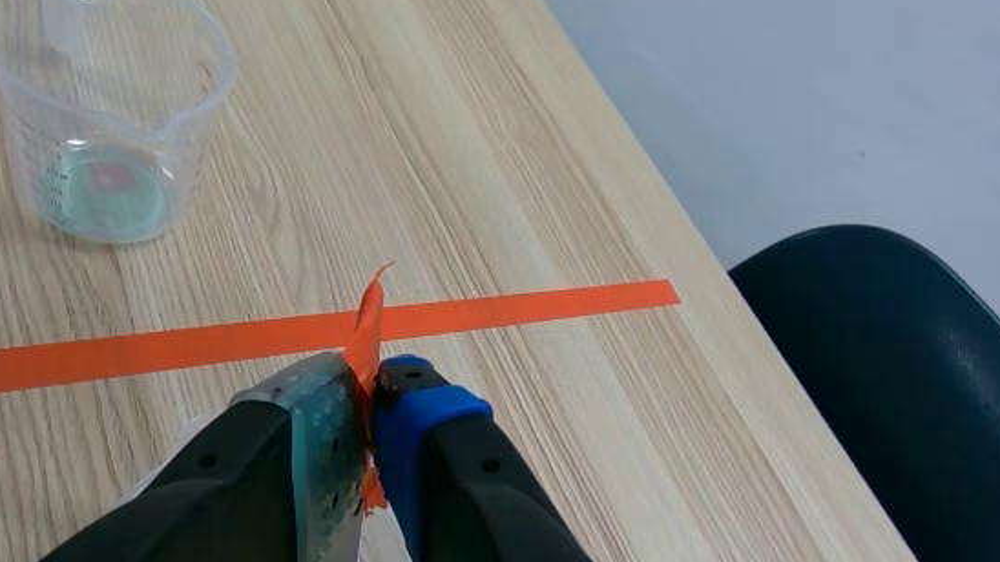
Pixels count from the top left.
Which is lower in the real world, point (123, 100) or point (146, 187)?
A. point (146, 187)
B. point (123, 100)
B.
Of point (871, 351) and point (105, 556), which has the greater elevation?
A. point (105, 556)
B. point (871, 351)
A.
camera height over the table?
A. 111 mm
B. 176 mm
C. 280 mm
C.
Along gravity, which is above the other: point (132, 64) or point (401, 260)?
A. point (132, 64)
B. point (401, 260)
A.
